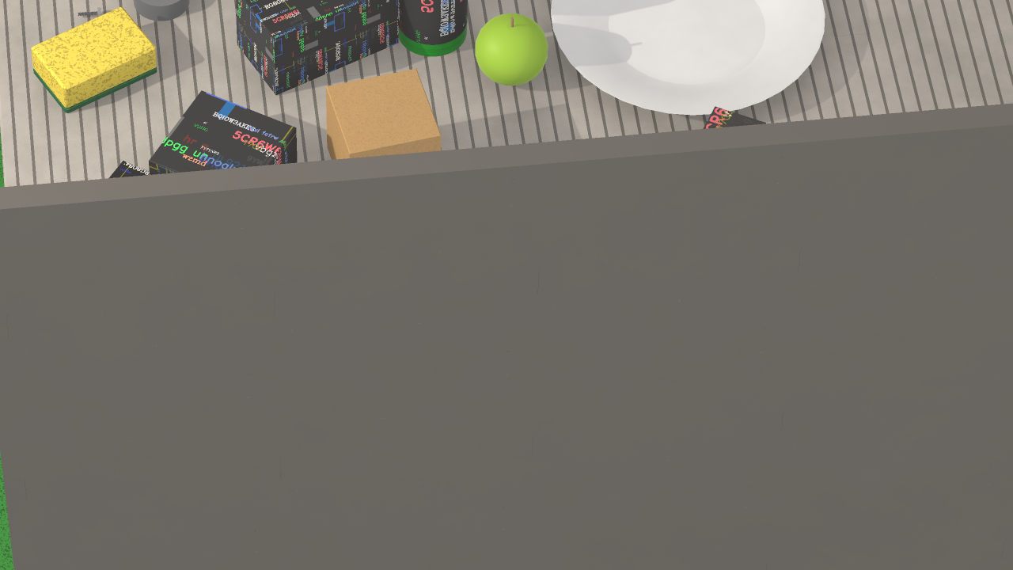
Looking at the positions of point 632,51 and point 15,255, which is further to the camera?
point 632,51

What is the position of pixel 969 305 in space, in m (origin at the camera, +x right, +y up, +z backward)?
(0.340, -0.015, -3.212)

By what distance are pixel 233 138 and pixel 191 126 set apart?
38mm

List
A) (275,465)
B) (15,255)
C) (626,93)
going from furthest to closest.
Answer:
(626,93), (275,465), (15,255)

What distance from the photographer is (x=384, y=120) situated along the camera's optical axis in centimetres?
366.4

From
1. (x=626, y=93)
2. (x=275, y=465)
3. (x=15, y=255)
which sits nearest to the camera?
(x=15, y=255)

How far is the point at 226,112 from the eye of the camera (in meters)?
3.705

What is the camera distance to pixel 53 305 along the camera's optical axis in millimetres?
3081

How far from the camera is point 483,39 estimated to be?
3.767 metres

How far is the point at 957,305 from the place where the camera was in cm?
321.0

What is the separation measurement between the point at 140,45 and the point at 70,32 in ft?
0.205

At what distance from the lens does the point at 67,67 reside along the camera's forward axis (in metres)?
3.758

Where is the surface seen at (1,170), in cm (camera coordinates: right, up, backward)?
(-57.4, 13.0, -496.9)

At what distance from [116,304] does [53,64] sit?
71.0 centimetres

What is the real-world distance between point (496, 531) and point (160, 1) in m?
0.711

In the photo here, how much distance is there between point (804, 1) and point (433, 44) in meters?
0.330

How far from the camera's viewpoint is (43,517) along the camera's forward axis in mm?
3267

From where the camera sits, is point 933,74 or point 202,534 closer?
point 202,534

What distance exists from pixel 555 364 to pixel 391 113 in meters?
0.524

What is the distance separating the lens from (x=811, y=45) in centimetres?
380.8

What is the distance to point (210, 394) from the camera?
3180 mm

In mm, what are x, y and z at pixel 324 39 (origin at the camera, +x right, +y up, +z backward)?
(-156, 211, -3768)
